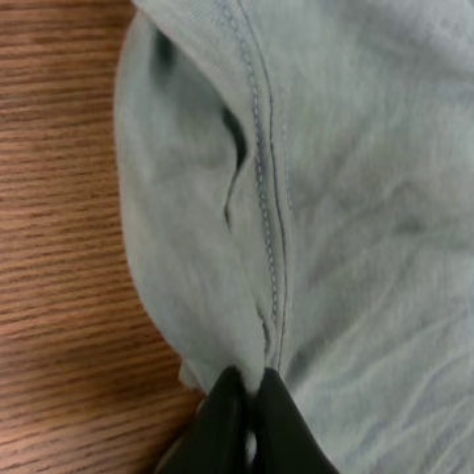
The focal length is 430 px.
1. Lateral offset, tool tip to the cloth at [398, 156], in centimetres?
Centering the tool tip on the cloth at [398, 156] calls for a sideways translation of 3.9 centimetres to the right.
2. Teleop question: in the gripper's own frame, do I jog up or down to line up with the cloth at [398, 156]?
In the tool frame, the vertical direction toward the cloth at [398, 156] is up.
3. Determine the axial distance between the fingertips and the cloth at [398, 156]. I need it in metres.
The approach-axis offset between the TCP and the cloth at [398, 156] is 0.041 metres.
